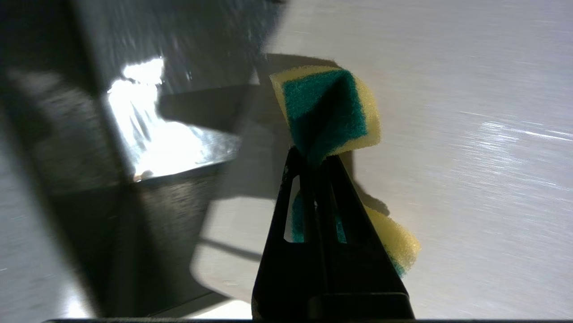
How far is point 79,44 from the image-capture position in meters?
0.31
